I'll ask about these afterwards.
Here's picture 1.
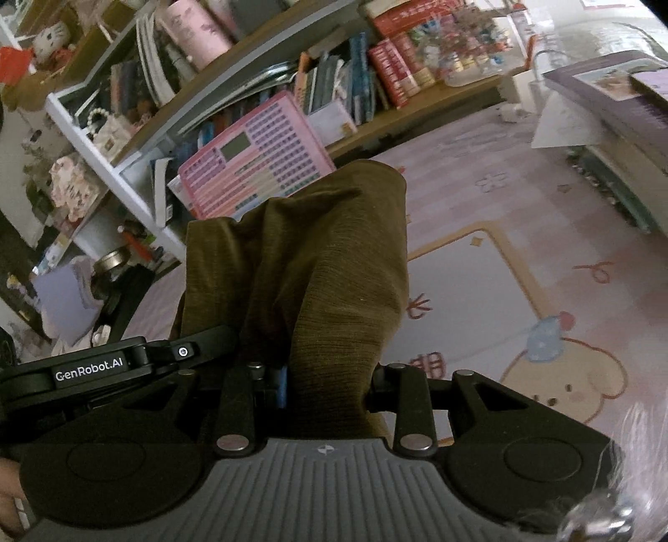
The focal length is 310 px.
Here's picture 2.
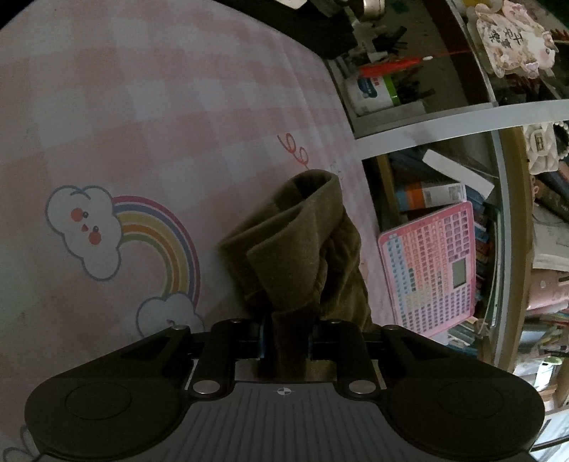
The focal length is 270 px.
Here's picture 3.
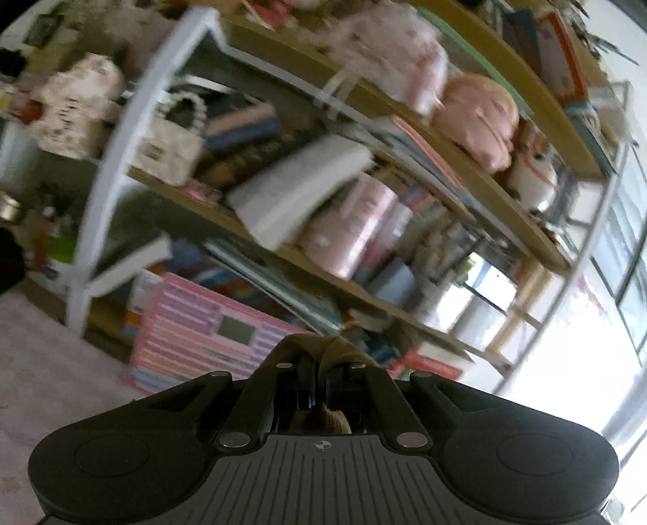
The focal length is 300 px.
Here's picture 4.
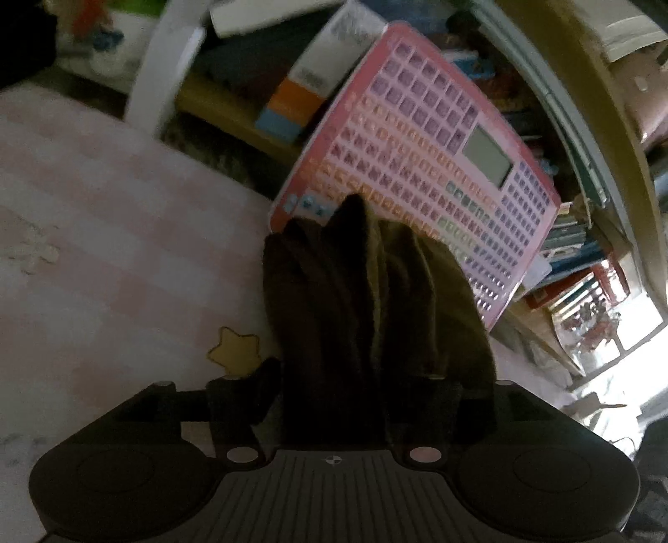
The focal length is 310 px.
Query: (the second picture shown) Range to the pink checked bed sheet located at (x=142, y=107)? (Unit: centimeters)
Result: From the lens, the pink checked bed sheet located at (x=142, y=107) is about 10.6 centimetres away.
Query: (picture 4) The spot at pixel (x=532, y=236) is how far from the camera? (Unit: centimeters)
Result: The depth of the spot at pixel (x=532, y=236) is 34.1 centimetres.
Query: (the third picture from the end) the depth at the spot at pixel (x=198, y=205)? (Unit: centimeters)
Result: The spot at pixel (x=198, y=205) has a depth from the camera of 13.4 centimetres.
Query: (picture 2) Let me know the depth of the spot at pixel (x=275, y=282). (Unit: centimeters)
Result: The distance from the camera to the spot at pixel (x=275, y=282) is 11.8 centimetres.
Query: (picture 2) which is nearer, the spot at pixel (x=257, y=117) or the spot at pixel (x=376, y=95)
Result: Of the spot at pixel (x=257, y=117) and the spot at pixel (x=376, y=95), the camera is closer to the spot at pixel (x=257, y=117).
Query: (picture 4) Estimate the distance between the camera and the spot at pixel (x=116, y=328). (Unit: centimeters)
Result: The spot at pixel (x=116, y=328) appears at a camera distance of 12.6 centimetres.
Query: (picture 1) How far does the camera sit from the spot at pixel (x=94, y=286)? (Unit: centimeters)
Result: The distance between the lens and the spot at pixel (x=94, y=286) is 70.7 centimetres.
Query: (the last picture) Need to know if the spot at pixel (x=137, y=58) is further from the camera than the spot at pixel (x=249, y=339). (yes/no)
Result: Yes.
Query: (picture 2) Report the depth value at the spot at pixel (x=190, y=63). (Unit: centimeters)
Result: The z-distance from the camera to the spot at pixel (x=190, y=63) is 13.5 centimetres.
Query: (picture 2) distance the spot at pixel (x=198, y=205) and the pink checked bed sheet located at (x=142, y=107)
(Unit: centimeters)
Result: The distance from the spot at pixel (x=198, y=205) to the pink checked bed sheet located at (x=142, y=107) is 6.2 centimetres.
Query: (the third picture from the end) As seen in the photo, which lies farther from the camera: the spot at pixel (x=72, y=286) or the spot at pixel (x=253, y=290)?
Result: Ranking the spot at pixel (x=72, y=286) and the spot at pixel (x=253, y=290) by depth, the farther comes out as the spot at pixel (x=253, y=290).
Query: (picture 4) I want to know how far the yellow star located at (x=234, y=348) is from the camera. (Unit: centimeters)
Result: The photo places the yellow star located at (x=234, y=348) at a depth of 16.4 centimetres.
